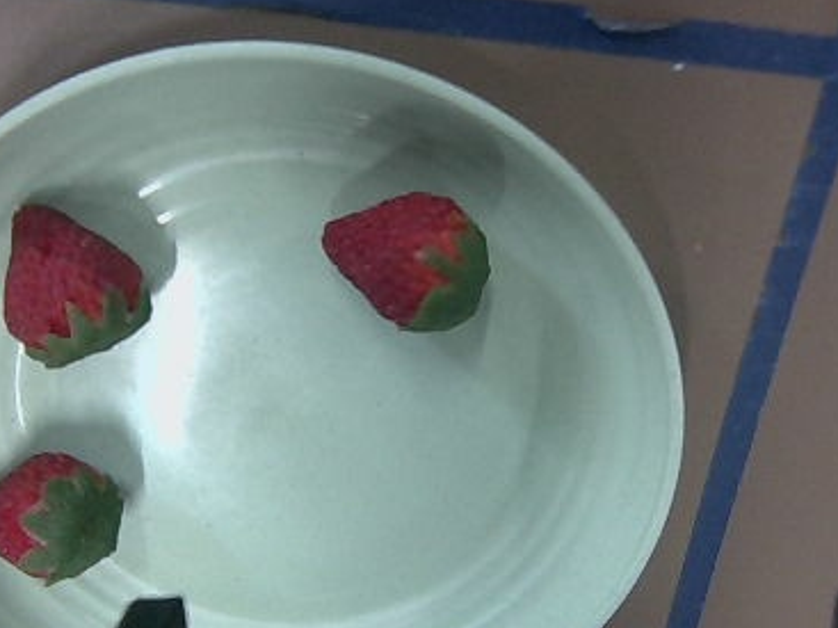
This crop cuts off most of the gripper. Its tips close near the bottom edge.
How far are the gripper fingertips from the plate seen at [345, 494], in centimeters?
13.1
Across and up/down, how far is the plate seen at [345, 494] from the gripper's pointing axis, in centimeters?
3.7 left, 2.5 down
